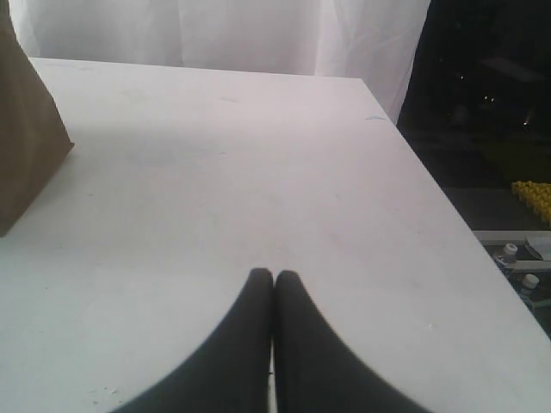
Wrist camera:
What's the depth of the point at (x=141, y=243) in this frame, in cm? Somewhere near 36.0 centimetres.
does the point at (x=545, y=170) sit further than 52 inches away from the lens Yes.
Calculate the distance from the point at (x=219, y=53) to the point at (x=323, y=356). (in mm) About 785 millimetres, straight-line.
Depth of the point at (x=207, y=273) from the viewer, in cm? The point at (x=207, y=273) sits about 33.8 centimetres away.
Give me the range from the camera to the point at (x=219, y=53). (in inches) Around 31.5 inches.
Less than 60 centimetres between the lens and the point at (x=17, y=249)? Yes.
